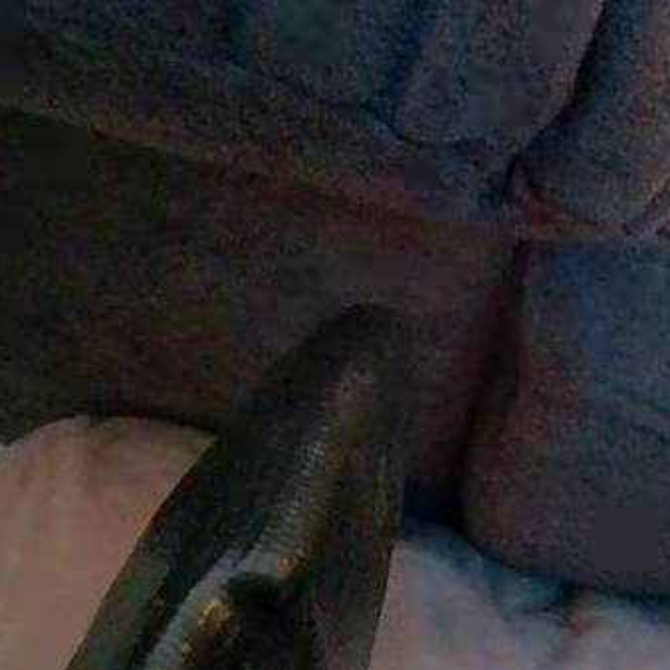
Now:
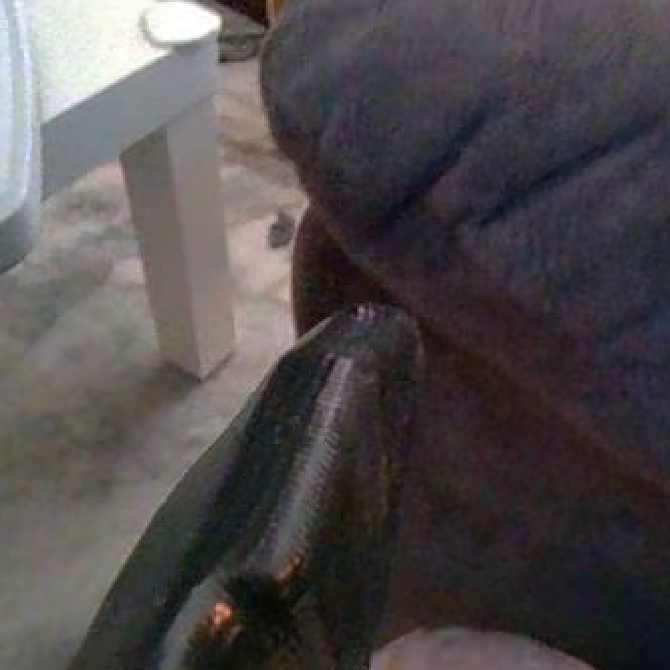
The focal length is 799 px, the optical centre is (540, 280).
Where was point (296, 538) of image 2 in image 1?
on the gripper
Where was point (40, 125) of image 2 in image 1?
out of view
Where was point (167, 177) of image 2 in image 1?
out of view
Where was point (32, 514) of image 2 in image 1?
out of view
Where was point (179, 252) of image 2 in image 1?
out of view
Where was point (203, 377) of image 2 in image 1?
out of view
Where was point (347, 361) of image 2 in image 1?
on the gripper
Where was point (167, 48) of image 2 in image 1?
out of view
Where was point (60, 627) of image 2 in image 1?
out of view
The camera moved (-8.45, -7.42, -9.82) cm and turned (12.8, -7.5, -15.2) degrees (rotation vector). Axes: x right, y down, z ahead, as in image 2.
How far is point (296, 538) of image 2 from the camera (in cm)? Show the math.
In image 1: it moves with the camera, so can't triangulate
Depth by eye ≈ 6.1 cm
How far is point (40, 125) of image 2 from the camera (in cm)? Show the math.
In image 1: out of view, so can't triangulate
Depth by eye ≈ 39.9 cm
